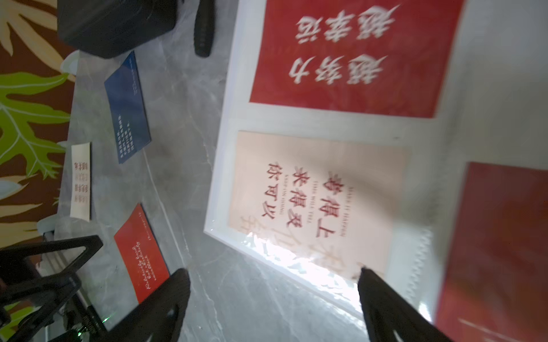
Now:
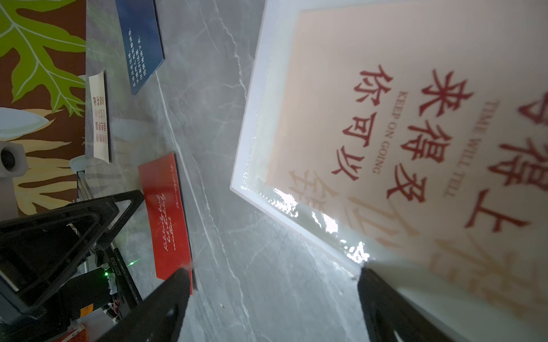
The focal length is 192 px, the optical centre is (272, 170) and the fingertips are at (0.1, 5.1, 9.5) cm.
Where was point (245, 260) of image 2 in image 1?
[216, 283]
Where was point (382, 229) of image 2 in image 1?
[287, 244]
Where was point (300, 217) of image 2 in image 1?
[249, 244]
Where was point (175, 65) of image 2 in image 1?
[160, 145]
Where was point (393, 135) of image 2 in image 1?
[285, 194]
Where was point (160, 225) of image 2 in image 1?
[141, 269]
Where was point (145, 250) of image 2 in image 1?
[126, 298]
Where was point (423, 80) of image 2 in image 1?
[293, 170]
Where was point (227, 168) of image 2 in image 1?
[201, 217]
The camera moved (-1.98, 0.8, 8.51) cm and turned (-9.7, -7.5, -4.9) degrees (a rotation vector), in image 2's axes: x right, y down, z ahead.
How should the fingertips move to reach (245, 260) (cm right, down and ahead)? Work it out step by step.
Match in image 1: (216, 283)
Lens distortion: small, but non-square pixels can throw off triangulation
Estimated depth: about 15.7 cm
Right of the camera: about -2.3 cm
Down from the camera: about 6.9 cm
Offset = (right, down, depth) - fingertips = (-2.3, 6.9, 15.7) - (0.1, 5.1, 9.5) = (-2.4, 1.8, 6.2) cm
Between the fingers? no
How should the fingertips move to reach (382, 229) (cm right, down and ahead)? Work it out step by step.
Match in image 1: (287, 244)
Lens distortion: small
Corrected for the turn = (287, 244) rotated by (9.7, 7.5, 4.9) degrees = (306, 212)
Shift in x = 306 - 382 = -76 px
Pixels from centre = 306 - 272 = 34 px
Depth = (focal length * move right - pixels from centre * move ahead) / shift = (192 * (-1.98) - 34 * 8.51) / (-76) = (-380.16 - 289.34) / (-76) = -669.5 / (-76) = 8.8 cm
Right of the camera = (x - centre x) * depth / focal length = (382 - 272) * 8.8 / 192 = 5.0 cm
Down from the camera = (y - centre y) * depth / focal length = (229 - 170) * 8.8 / 192 = 2.7 cm
Offset = (right, down, depth) - fingertips = (5.0, 2.7, 8.8) - (0.1, 5.1, 9.5) = (4.9, -2.4, -0.7) cm
Between the fingers? no
